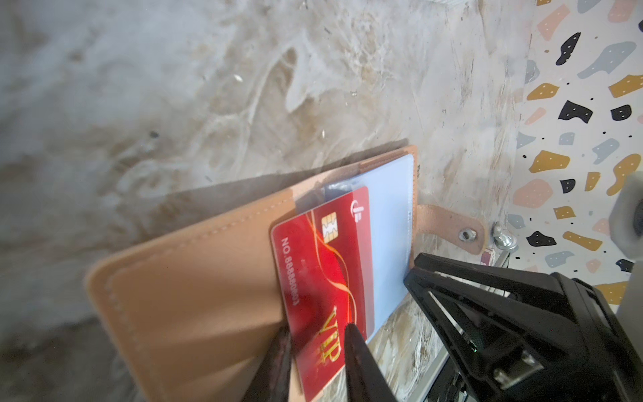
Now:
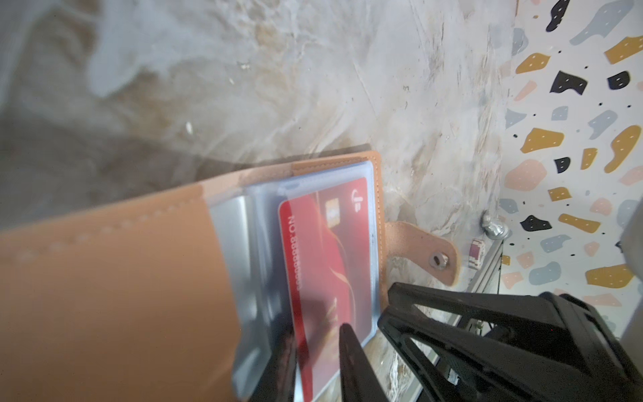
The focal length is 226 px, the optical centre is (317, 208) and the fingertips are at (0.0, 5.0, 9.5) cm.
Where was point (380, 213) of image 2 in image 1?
[414, 198]
